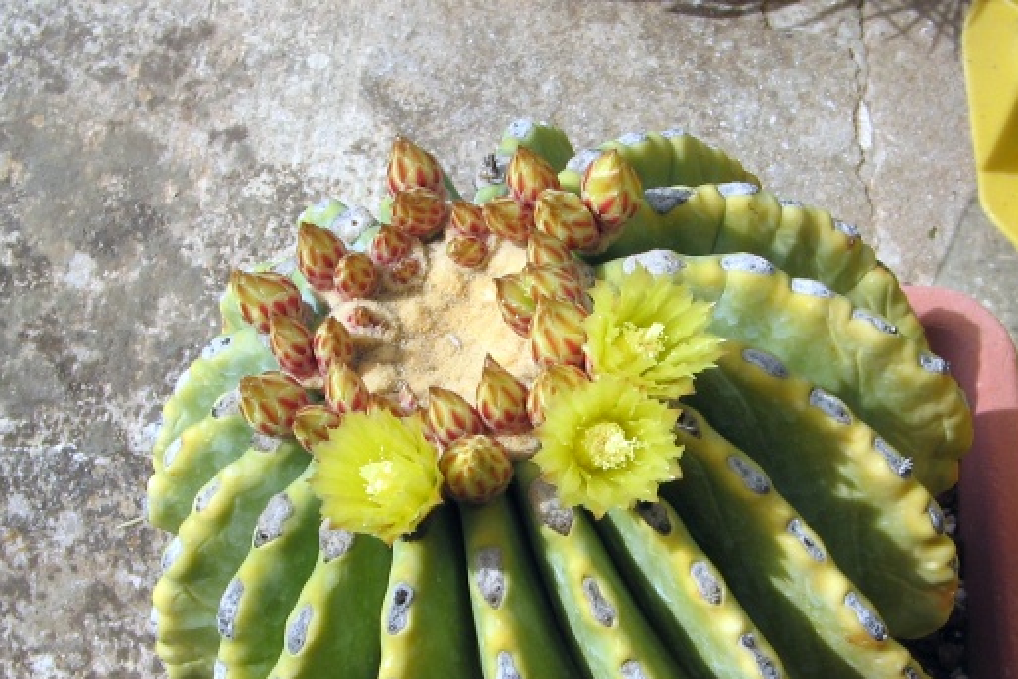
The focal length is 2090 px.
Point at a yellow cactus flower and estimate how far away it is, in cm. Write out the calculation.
Position in the image: (608, 445)
Edges: (540, 443), (681, 449)
Span in pixels = sqrt((681 - 540)^2 + (449 - 443)^2) = 141 px
Physical span ≈ 3.5 cm
Distance = focal length * physical span / span in pixels = 2090 * 3.5 / 141 = 51.9 cm
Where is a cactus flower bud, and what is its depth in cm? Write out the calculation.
Position in the image: (612, 191)
Edges: (610, 149), (616, 231)
Span in pixels = sqrt((616 - 610)^2 + (231 - 149)^2) = 82 px
Physical span ≈ 2.2 cm
Distance = focal length * physical span / span in pixels = 2090 * 2.2 / 82 = 56.1 cm
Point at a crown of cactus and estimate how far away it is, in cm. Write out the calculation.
Position in the image: (558, 517)
Edges: (153, 600), (969, 433)
Span in pixels = sqrt((969 - 153)^2 + (600 - 433)^2) = 833 px
Physical span ≈ 22.4 cm
Distance = focal length * physical span / span in pixels = 2090 * 22.4 / 833 = 56.2 cm
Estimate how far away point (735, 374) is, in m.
0.557
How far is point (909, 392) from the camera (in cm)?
59.5
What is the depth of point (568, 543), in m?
0.535
